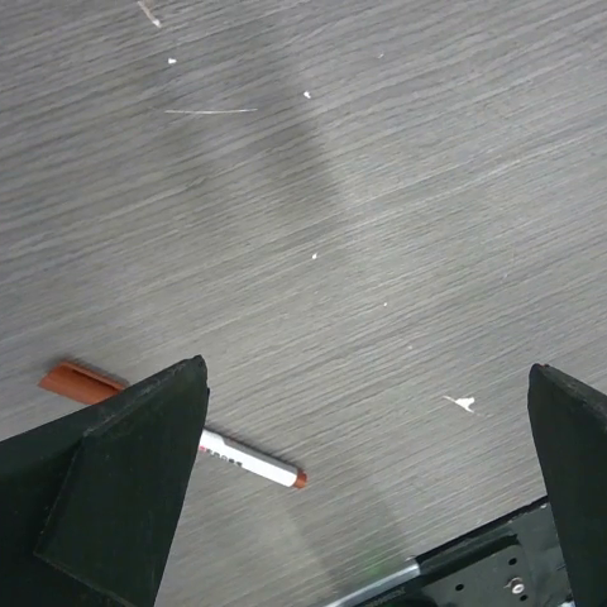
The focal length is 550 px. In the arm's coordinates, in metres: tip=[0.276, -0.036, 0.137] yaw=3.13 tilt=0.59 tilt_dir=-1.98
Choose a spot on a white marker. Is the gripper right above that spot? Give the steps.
White marker: at (280, 473)
Going straight down, the gripper lands at: (305, 260)
Offset right in the image ≈ -0.020 m
Offset up in the image ≈ -0.116 m
Image right, in the arm's axes = (cos(yaw), sin(yaw)) = (cos(3.13), sin(3.13)) = (-1.000, 0.012)
Image up, in the arm's axes = (-sin(yaw), cos(yaw)) = (-0.012, -1.000)
Move = offset right × image right + offset up × image up = -0.020 × (-1.000, 0.012) + (-0.116) × (-0.012, -1.000) = (0.021, 0.116) m
Target = tip + move = (0.276, -0.036) + (0.021, 0.116) = (0.297, 0.080) m
Length of the move = √(0.021² + 0.116²) = 0.118 m
Lined up (within 0.02 m)? 0.118 ≥ 0.02, so no
